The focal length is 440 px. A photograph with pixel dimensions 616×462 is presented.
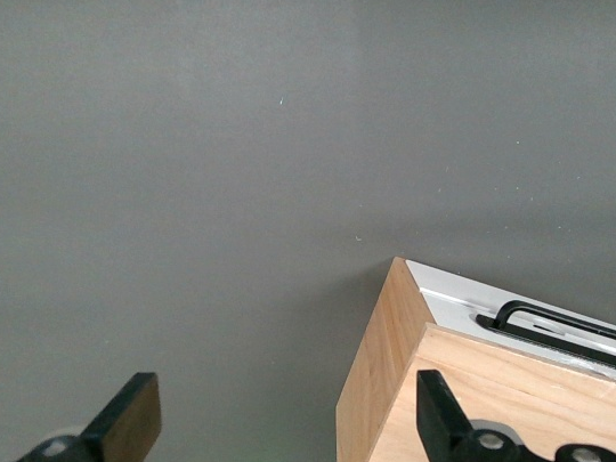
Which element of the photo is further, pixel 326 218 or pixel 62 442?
pixel 326 218

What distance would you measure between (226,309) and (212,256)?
8.2cm

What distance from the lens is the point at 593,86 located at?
0.536 m

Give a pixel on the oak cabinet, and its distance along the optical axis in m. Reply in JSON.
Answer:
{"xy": [496, 411], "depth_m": 0.416}

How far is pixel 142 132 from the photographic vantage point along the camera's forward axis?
1.896ft

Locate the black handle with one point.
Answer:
[577, 321]

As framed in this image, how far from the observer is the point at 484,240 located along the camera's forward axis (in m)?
0.592

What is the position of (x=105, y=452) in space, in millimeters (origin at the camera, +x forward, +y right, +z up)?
(115, -53, -58)

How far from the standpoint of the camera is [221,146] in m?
0.577

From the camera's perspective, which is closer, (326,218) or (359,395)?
(359,395)

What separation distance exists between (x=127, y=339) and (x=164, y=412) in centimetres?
13.2

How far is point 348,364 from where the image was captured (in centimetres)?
64.8

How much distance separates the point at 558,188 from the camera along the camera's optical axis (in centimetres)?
57.0

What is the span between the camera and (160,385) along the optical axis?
671 mm

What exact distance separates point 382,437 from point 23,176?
0.561 meters

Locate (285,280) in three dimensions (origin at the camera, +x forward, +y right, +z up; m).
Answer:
(0.620, -0.031, -0.069)

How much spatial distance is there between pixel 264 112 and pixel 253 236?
0.165m

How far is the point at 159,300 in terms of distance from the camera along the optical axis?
63.7cm
